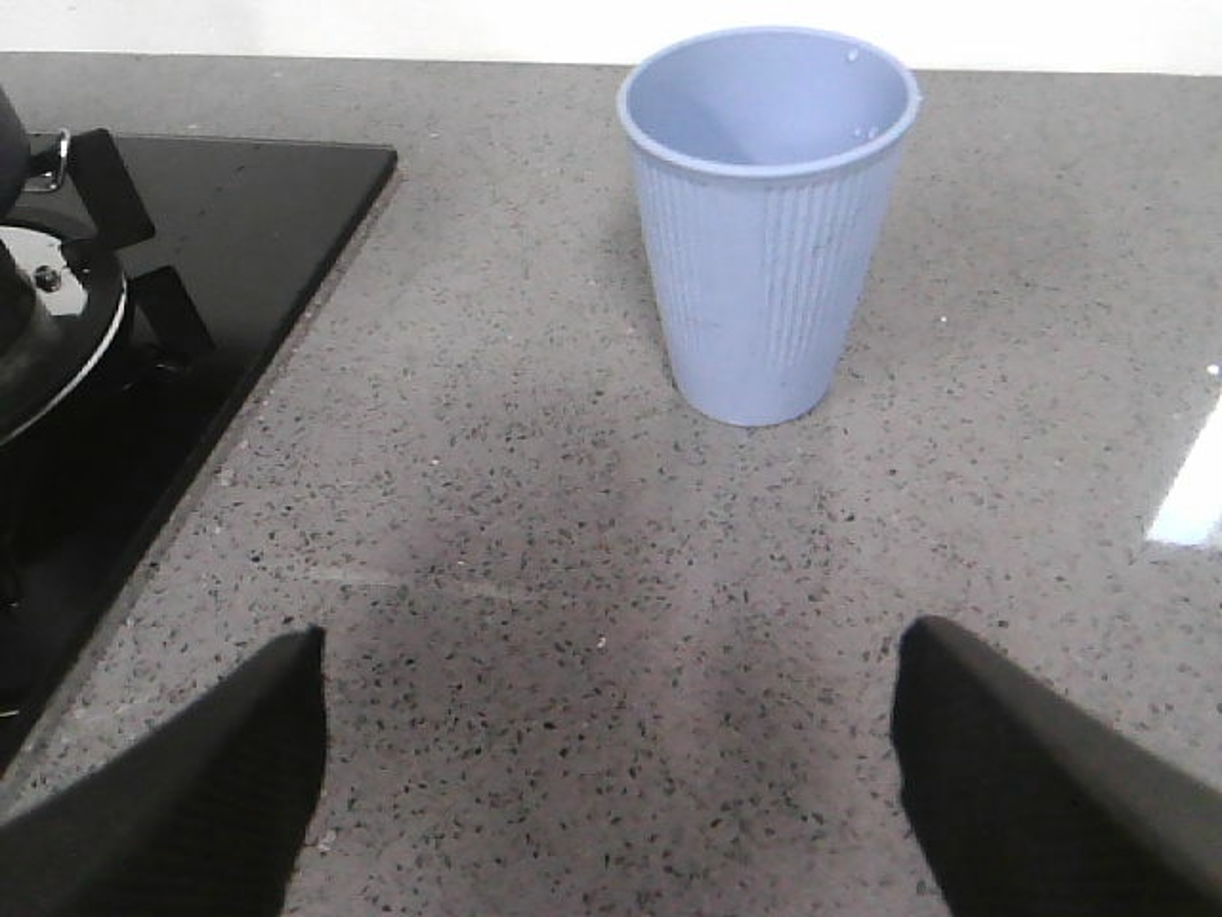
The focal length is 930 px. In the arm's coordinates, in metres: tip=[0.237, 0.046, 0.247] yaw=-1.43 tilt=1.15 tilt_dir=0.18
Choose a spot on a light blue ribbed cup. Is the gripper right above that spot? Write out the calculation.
Light blue ribbed cup: pixel (766, 132)
Spot straight below the gripper: below the picture
Offset right in the picture ≈ 0.048 m
Offset up in the picture ≈ 0.229 m
Picture right, in the arm's axes = (cos(yaw), sin(yaw)) = (cos(-1.43), sin(-1.43)) = (0.140, -0.990)
Picture up, in the arm's axes = (-sin(yaw), cos(yaw)) = (0.990, 0.140)
Move = offset right * picture right + offset up * picture up = 0.048 * (0.140, -0.990) + 0.229 * (0.990, 0.140) = (0.233, -0.015) m
Target = tip + move = (0.237, 0.046) + (0.233, -0.015) = (0.470, 0.031) m
Distance to move = sqrt(0.233^2 + (-0.015)^2) = 0.233 m
Lined up (within 0.02 m)? 0.233 >= 0.02, so no
